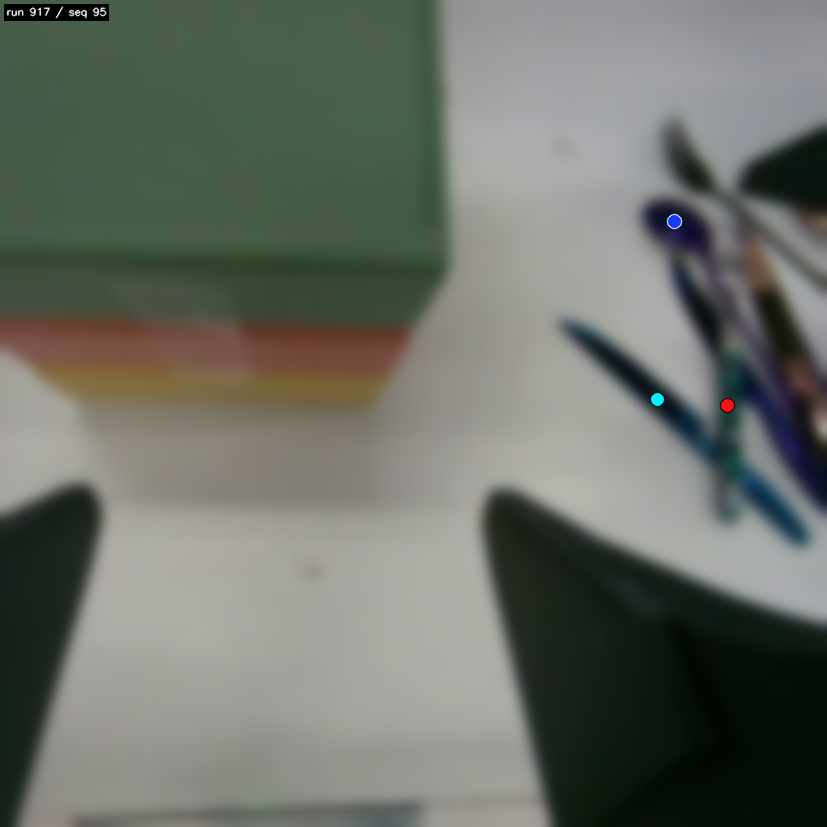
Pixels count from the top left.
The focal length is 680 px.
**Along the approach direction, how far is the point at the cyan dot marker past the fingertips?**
Approx. 21.8 cm.

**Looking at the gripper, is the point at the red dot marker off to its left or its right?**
Pretty sure it's right.

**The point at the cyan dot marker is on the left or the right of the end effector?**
Right.

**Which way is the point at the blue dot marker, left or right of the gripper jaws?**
Right, judging by the image.

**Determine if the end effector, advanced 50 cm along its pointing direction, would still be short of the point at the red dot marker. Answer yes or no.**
No

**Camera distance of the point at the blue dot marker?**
47.1 cm.

